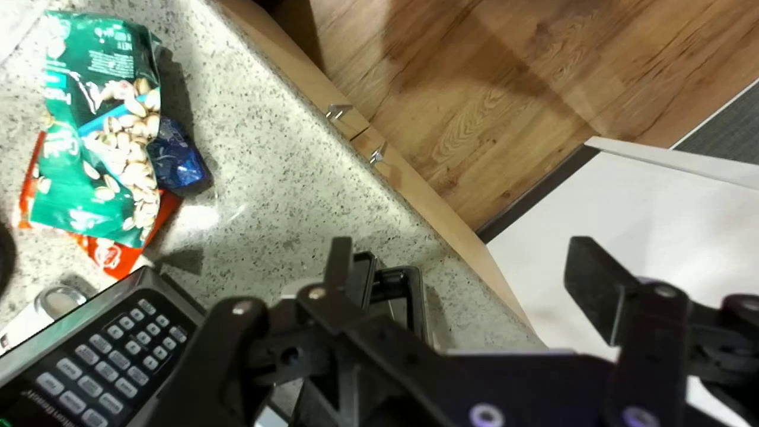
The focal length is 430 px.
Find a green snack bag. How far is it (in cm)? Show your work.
Pixel: (98, 196)
Edges: (49, 125), (156, 134)
Size in pixels = √((156 − 49)² + (134 − 125)²) = 107 px
True size ≈ 9.6 cm
Depth = focal length × true size ÷ size in pixels = 430 × 9.6 ÷ 107 = 38.6 cm
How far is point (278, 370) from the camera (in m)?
0.113
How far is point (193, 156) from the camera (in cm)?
43.2
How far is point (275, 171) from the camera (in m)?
0.440
